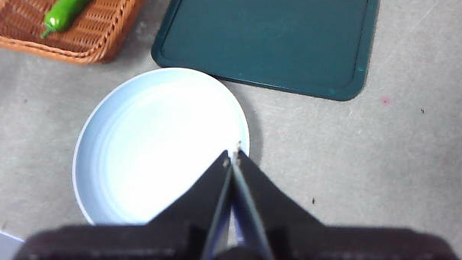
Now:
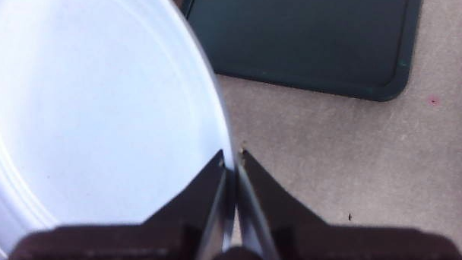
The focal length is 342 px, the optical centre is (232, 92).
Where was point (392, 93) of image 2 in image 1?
[351, 94]
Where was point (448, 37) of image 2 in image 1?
[397, 49]
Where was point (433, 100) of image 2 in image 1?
[385, 101]
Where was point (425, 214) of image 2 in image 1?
[379, 197]
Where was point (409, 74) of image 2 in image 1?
[365, 78]
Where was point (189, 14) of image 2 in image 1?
[172, 23]
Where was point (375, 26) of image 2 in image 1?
[337, 38]
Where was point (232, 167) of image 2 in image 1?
moved
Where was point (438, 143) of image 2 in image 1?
[389, 136]
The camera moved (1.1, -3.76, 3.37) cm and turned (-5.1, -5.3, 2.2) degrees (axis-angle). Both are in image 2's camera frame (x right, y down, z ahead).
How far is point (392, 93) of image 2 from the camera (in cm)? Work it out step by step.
In image 1: (351, 94)
Lens distortion: small
Corrected for the turn = (351, 94) rotated by (5.1, 5.3, -2.2) degrees = (388, 58)
Disparity in y = 58 - 93 = -35 px
Pixels from centre = 58 - 92 = -34 px
Depth = (focal length * move down - pixels from centre * move ahead) / disparity = (342 * (-3.76) - (-34) * 3.37) / (-35) = (-1285.92 - (-114.58)) / (-35) = -1171.34 / (-35) = 33.5 cm
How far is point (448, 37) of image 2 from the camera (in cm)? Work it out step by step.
In image 1: (397, 49)
Lens distortion: small
Corrected for the turn = (397, 49) rotated by (5.1, 5.3, -2.2) degrees = (439, 7)
Disparity in y = 7 - 37 = -30 px
Pixels from centre = 7 - 92 = -85 px
Depth = (focal length * move down - pixels from centre * move ahead) / disparity = (342 * (-3.76) - (-85) * 3.37) / (-30) = (-1285.92 - (-286.45)) / (-30) = -999.47 / (-30) = 33.3 cm
